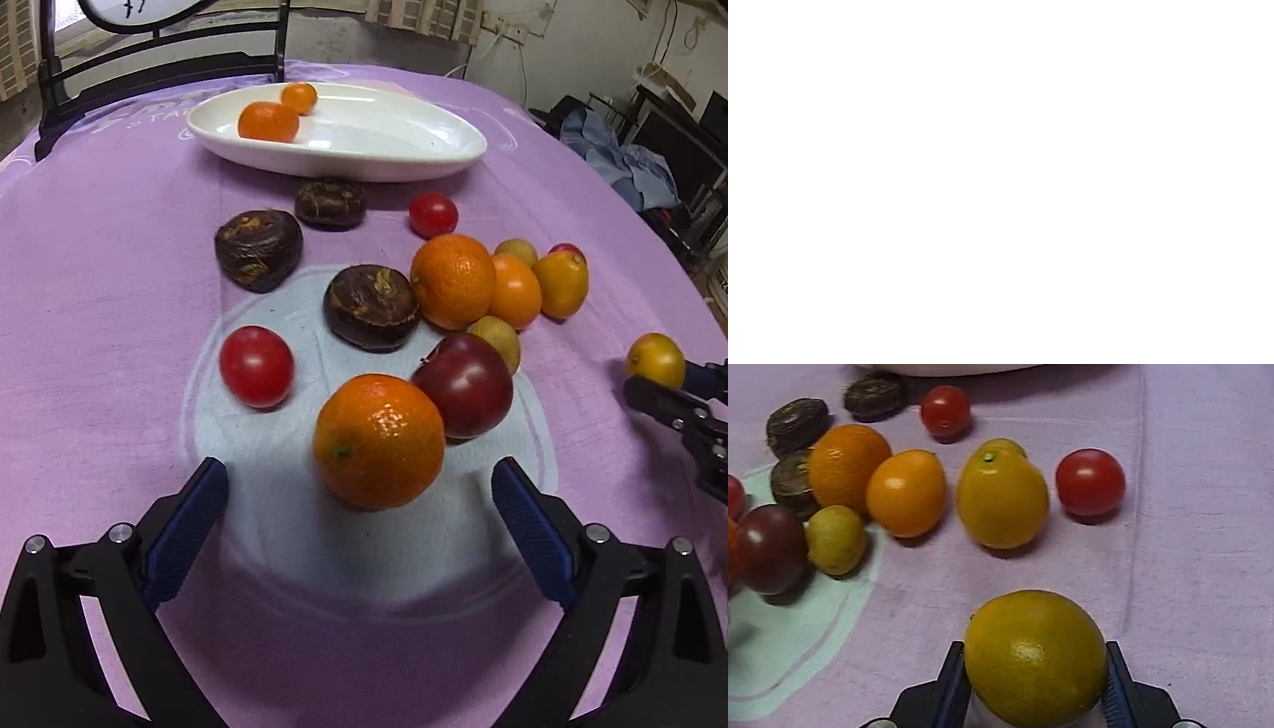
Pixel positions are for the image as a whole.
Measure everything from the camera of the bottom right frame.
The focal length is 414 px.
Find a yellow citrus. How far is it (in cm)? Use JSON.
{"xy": [1036, 660], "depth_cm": 9.4}
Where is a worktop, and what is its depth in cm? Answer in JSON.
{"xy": [1269, 495], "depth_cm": 18.2}
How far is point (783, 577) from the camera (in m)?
0.15
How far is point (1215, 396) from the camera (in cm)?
23.7
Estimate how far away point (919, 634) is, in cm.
15.0
